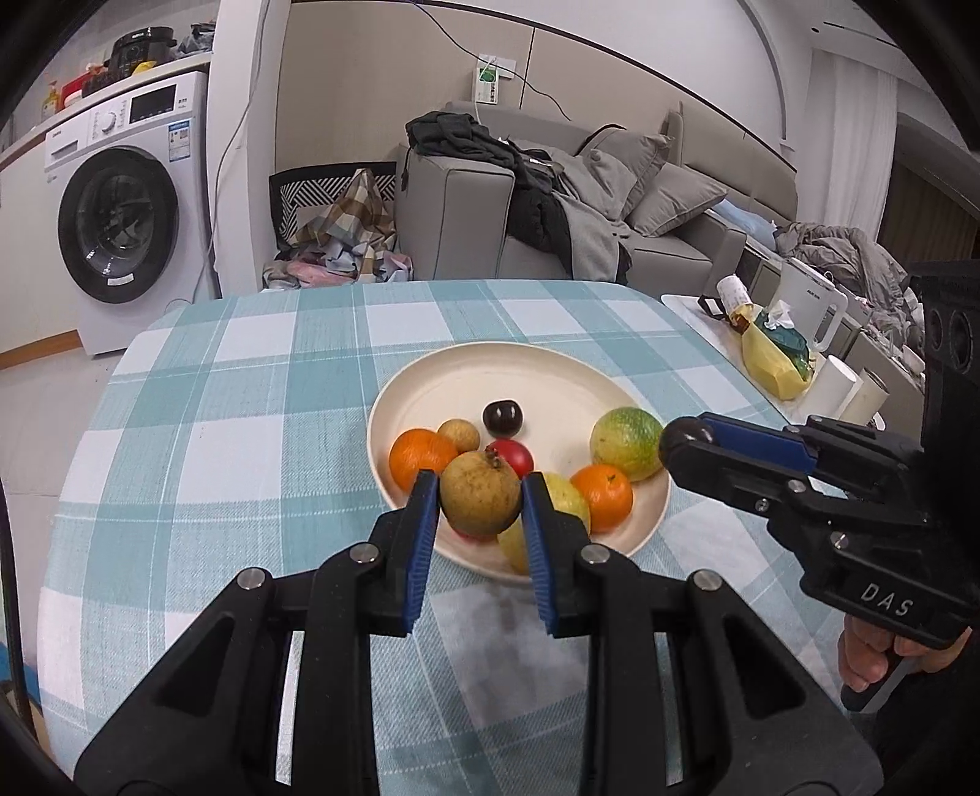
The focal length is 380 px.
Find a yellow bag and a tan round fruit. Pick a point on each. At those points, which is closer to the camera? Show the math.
Yellow bag: at (767, 363), depth ≈ 51.9 cm
Tan round fruit: at (478, 485), depth ≈ 10.8 cm
Compare the depths: 10.8 < 51.9
Answer: tan round fruit
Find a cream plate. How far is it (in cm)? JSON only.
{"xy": [563, 396], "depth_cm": 29.5}
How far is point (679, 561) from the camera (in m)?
0.196
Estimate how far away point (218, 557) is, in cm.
15.4
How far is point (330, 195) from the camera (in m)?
1.303
